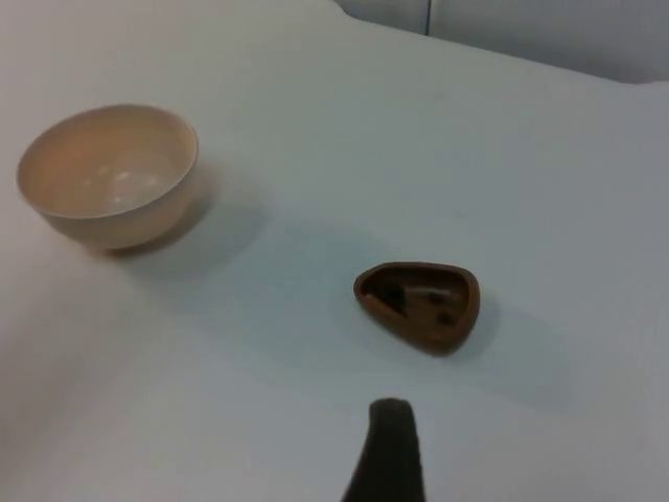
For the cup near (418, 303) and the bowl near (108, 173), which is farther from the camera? The bowl.
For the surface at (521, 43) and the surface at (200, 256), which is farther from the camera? The surface at (521, 43).
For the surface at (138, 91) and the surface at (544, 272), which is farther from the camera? The surface at (138, 91).
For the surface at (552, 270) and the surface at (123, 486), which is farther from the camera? The surface at (552, 270).
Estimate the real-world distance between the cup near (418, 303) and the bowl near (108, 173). Approximately 31.1 centimetres.
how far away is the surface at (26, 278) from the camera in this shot I'd say 53.0 centimetres.
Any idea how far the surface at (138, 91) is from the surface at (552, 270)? Just about 48.1 centimetres.
